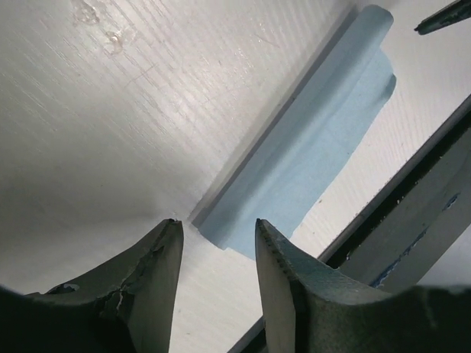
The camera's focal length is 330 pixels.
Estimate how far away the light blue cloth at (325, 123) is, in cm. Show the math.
Actual size ≈ 13.9 cm
Edge pixels: (231, 247), (381, 51)
Size in pixels = √((381 - 231)² + (247 - 51)²) = 247 px
Depth = focal length × actual size / size in pixels = 330 × 13.9 / 247 = 18.6 cm
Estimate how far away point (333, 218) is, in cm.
22.7
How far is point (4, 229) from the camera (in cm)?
12.7
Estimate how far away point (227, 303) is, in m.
0.209
